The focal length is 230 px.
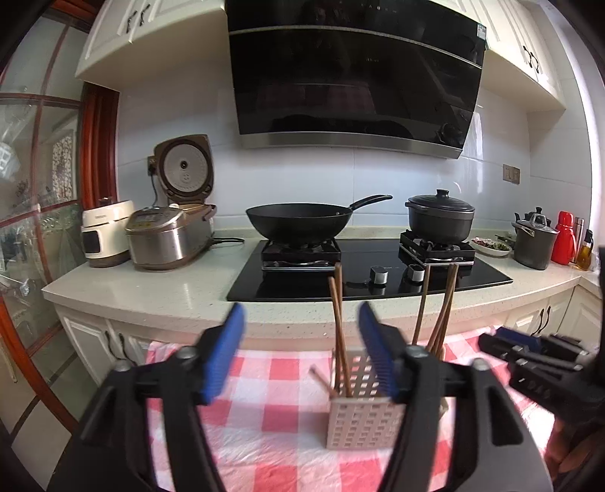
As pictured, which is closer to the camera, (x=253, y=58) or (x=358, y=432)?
(x=358, y=432)

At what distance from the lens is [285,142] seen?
78.3 cm

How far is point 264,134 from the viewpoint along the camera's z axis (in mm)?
753

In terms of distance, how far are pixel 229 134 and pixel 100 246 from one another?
667 mm

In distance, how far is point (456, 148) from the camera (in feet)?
2.452

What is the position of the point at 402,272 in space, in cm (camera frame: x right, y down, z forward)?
(27.3, 6.4, 59.0)

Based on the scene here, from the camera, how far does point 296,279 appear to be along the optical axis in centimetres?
57.3

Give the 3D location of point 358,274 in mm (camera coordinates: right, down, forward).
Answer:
(148, 66, 597)

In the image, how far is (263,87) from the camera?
2.041 feet

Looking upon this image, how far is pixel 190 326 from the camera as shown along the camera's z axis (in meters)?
0.416

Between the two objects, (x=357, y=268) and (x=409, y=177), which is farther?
(x=409, y=177)

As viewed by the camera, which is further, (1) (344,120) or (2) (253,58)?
(1) (344,120)

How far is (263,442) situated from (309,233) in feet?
1.552

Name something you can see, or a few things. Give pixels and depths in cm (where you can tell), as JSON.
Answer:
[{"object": "range hood", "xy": [348, 79], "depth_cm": 60.0}, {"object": "stone counter", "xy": [151, 287], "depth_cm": 52.6}, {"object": "white perforated utensil holder", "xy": [362, 420], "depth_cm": 20.1}, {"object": "red flask", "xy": [563, 238]}, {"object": "red-and-white checked cloth", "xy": [272, 382], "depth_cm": 37.2}, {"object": "wok", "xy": [302, 221], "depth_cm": 55.6}]

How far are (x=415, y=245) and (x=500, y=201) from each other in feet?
2.687

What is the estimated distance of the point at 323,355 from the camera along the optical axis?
17.25 inches

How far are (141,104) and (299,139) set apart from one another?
0.831m

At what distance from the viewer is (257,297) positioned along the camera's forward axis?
0.486 meters
